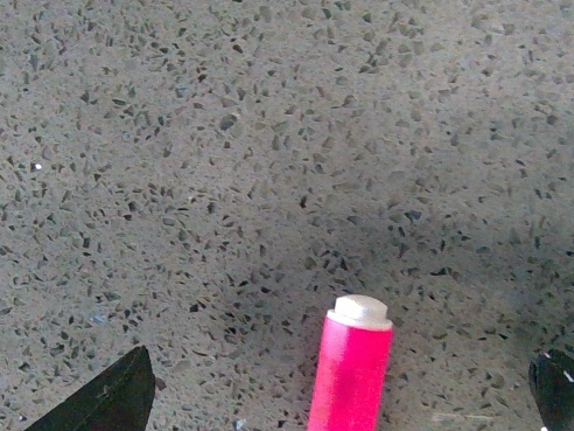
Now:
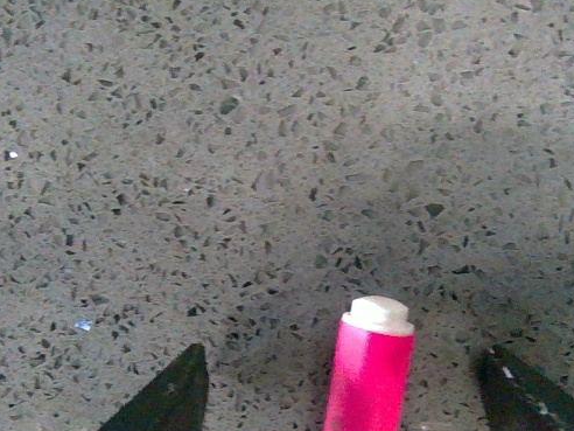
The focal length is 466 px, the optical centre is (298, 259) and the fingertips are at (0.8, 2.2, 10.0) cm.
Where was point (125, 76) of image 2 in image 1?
[136, 96]
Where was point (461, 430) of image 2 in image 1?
[438, 420]
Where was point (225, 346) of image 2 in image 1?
[223, 339]
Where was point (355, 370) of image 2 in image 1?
[336, 363]
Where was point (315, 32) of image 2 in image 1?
[306, 55]
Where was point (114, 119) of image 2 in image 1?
[127, 135]
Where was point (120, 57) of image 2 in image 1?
[132, 79]
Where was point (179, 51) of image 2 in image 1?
[184, 74]
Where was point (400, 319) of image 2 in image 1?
[378, 316]
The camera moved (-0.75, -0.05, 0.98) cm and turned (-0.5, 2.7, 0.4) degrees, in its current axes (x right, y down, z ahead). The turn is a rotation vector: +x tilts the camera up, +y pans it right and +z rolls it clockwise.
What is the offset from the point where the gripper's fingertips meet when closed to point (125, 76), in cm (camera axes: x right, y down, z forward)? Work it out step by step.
Match in image 1: (136, 96)
Lens distortion: small
Without the rotation = (136, 96) rotated by (0.5, -2.7, -0.4) degrees = (109, 90)
Parallax in x = 109 - 125 = -16 px
Pixels from centre = 109 - 298 = -189 px
Depth = (focal length · move right - pixels from centre · move ahead) / parallax = (466 · (-0.75) - (-189) · 0.98) / (-16) = (-349.5 - (-185.22)) / (-16) = -164.28 / (-16) = 10.3 cm
Right of the camera = (x - centre x) · depth / focal length = (125 - 298) · 10.3 / 466 = -3.8 cm
Down from the camera = (y - centre y) · depth / focal length = (76 - 259) · 10.3 / 466 = -4.0 cm
From the fingertips = (right, down, depth) - fingertips = (-3.8, -4.0, 10.3) - (0.8, 2.2, 10.0) = (-4.6, -6.2, 0.3) cm
Is that point where the fingertips would close? no
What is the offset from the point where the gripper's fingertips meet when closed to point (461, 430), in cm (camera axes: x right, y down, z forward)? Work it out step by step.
Match in image 1: (438, 420)
Lens distortion: small
Without the rotation = (438, 420) rotated by (0.5, -2.7, -0.4) degrees = (415, 413)
Parallax in x = 415 - 461 = -46 px
Pixels from centre = 415 - 298 = 117 px
Depth = (focal length · move right - pixels from centre · move ahead) / parallax = (466 · (-0.75) - 117 · 0.98) / (-46) = (-349.5 - 114.66) / (-46) = -464.16 / (-46) = 10.1 cm
Right of the camera = (x - centre x) · depth / focal length = (461 - 298) · 10.1 / 466 = 3.5 cm
Down from the camera = (y - centre y) · depth / focal length = (430 - 259) · 10.1 / 466 = 3.7 cm
From the fingertips = (right, down, depth) - fingertips = (3.5, 3.7, 10.1) - (0.8, 2.2, 10.0) = (2.7, 1.5, 0.1) cm
Is that point where the fingertips would close? maybe
